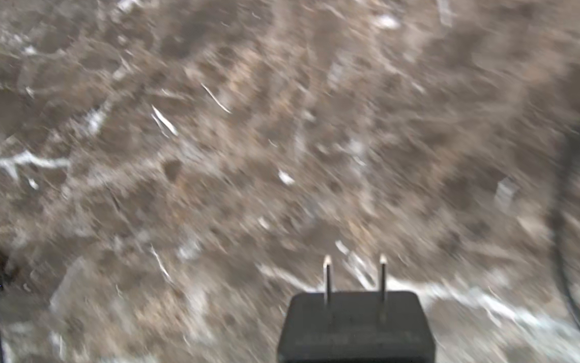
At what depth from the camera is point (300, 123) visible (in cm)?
23.3

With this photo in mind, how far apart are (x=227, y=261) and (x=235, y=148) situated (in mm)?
71

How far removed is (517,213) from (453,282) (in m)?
0.052

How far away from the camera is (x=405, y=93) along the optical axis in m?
0.209

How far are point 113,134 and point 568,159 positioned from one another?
31.0 centimetres

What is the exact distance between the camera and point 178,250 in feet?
0.833

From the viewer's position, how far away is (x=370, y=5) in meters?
0.226

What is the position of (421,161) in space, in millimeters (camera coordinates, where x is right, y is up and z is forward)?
(81, 11, 199)

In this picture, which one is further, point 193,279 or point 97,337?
point 97,337

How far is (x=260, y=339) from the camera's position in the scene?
0.727 feet

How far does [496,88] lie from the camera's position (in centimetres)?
18.7

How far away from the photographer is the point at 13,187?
31.8 cm

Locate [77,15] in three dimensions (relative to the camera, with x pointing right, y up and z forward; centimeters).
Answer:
(-16.5, 12.5, 32.2)

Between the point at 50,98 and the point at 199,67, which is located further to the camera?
the point at 50,98

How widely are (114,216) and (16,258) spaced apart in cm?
8.9

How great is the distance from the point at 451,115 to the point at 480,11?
65 millimetres

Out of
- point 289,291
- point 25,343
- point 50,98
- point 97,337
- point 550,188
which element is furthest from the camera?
point 50,98

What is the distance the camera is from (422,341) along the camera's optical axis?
70 mm

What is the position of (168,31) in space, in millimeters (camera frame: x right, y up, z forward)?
(-87, 106, 286)

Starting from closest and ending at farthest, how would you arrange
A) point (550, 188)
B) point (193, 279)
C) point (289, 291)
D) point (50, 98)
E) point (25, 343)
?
point (550, 188), point (289, 291), point (193, 279), point (25, 343), point (50, 98)

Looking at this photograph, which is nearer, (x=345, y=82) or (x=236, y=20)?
(x=345, y=82)

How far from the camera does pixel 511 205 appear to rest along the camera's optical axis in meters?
0.175

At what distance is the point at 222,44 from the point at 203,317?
7.02 inches
